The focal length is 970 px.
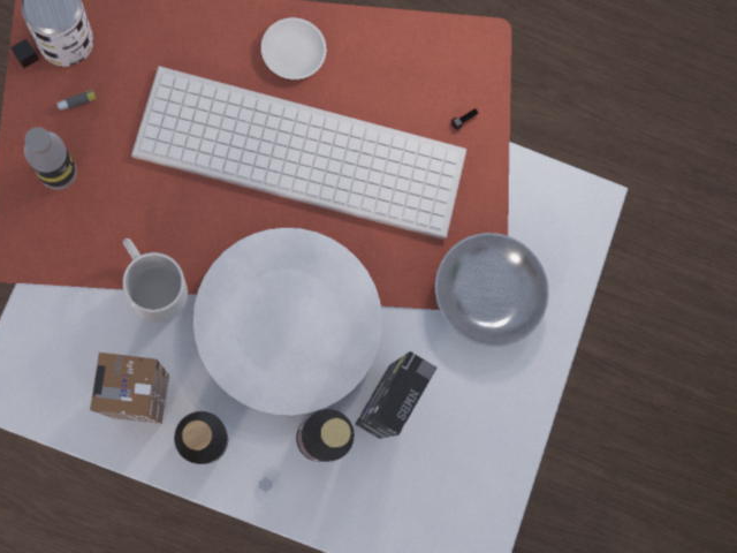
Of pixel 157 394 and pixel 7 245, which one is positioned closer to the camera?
pixel 157 394

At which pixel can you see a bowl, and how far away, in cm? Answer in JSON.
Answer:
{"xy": [492, 289], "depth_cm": 131.6}

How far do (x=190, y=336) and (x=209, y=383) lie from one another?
65 millimetres

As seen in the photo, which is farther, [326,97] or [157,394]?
[326,97]

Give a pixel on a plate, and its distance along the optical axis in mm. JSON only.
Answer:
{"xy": [287, 322], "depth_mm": 1272}

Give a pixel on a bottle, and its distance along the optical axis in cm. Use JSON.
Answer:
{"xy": [200, 438], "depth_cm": 101.1}

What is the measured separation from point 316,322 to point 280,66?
1.176ft

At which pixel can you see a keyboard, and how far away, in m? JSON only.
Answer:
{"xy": [299, 152], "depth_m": 1.305}

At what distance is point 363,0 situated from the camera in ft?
7.788

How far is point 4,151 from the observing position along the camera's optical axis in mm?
1270

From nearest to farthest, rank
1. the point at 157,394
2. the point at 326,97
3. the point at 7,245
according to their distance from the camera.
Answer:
the point at 157,394
the point at 7,245
the point at 326,97

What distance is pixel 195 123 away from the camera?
1.293m

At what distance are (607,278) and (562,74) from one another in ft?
1.685

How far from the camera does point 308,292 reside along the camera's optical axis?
4.211 feet

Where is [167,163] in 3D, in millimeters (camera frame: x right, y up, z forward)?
(-267, 151, 1282)

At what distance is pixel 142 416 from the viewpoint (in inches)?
41.22

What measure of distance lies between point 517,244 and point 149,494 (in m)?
1.157

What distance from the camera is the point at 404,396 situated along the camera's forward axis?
111.3 centimetres

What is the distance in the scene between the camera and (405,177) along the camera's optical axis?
1.320 meters

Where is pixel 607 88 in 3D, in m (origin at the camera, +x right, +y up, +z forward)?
(0.585, 0.462, 2.412)

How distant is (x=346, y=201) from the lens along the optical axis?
4.265 ft
